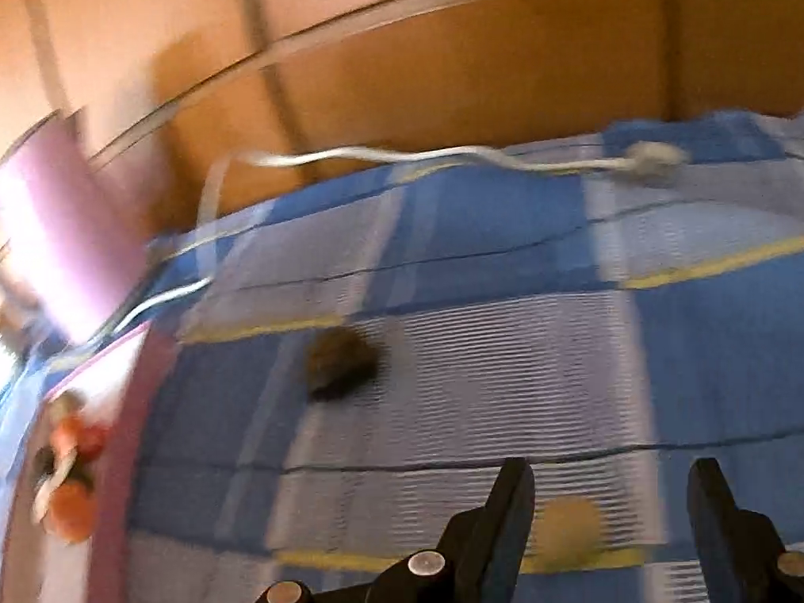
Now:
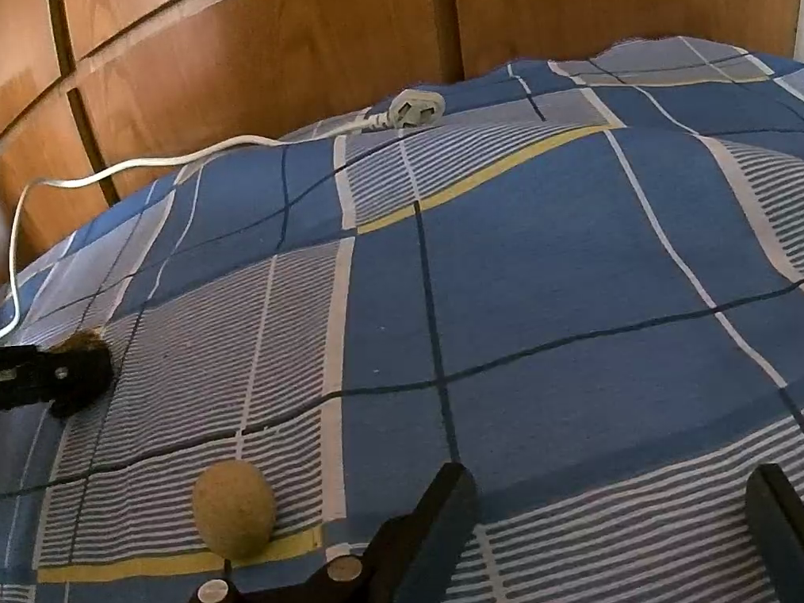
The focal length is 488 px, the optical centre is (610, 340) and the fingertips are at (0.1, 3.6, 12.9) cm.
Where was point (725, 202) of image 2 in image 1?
out of view
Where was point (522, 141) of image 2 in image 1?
[775, 235]
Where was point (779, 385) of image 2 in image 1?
out of view
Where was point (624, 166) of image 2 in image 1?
out of view
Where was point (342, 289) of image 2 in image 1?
[625, 345]
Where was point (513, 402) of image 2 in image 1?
[776, 468]
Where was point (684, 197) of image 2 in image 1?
out of view
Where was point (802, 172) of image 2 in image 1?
out of view
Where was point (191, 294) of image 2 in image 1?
[454, 311]
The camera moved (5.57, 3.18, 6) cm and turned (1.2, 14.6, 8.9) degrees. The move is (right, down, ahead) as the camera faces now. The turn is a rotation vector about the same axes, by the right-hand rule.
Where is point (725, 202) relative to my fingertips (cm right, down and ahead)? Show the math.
Match in image 1: out of view, so can't triangulate
Estimated depth ≈ 19.4 cm
Right of the camera ≈ 4.8 cm
Down from the camera ≈ -5.7 cm
Offset = (right, down, depth) - fingertips = (4.8, -5.7, 19.4) - (0.1, 3.6, 12.9) = (4.7, -9.3, 6.5) cm
Is that point where the fingertips would close? no
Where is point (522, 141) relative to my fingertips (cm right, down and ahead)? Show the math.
Match in image 1: (775, 235)
Lens distortion: too large to triangulate
Estimated depth ≈ 21.1 cm
Right of the camera ≈ -4.1 cm
Down from the camera ≈ -9.2 cm
Offset = (right, down, depth) - fingertips = (-4.1, -9.2, 21.1) - (0.1, 3.6, 12.9) = (-4.2, -12.8, 8.2) cm
Is that point where the fingertips would close? no
